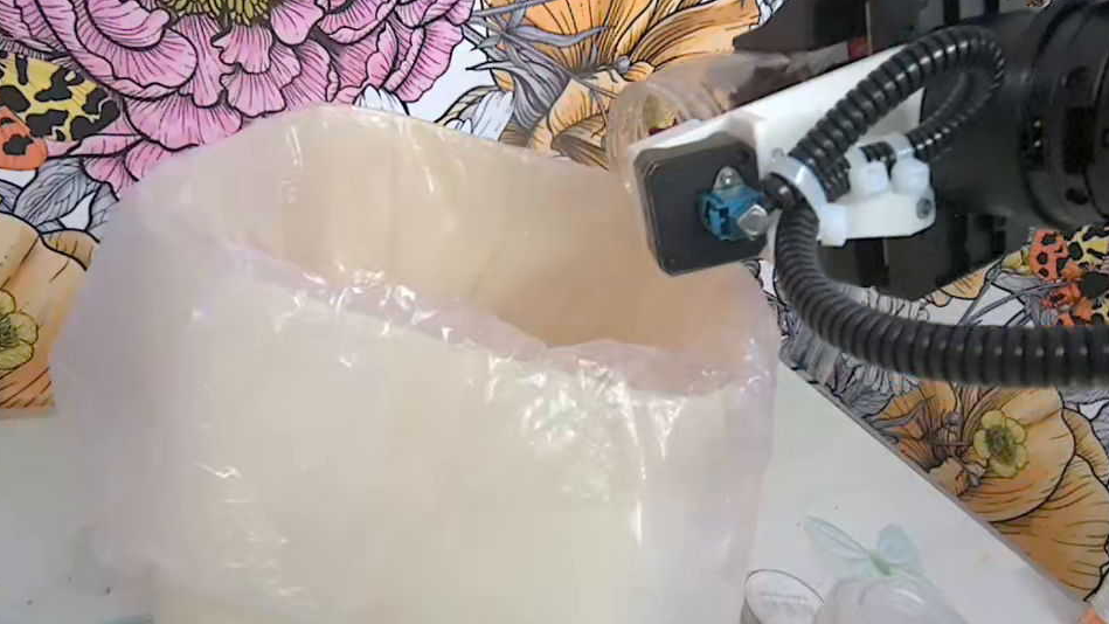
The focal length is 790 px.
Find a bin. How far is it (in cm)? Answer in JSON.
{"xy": [411, 429], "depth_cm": 21.9}
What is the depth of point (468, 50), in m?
0.61
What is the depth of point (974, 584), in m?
0.67
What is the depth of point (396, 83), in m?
0.60
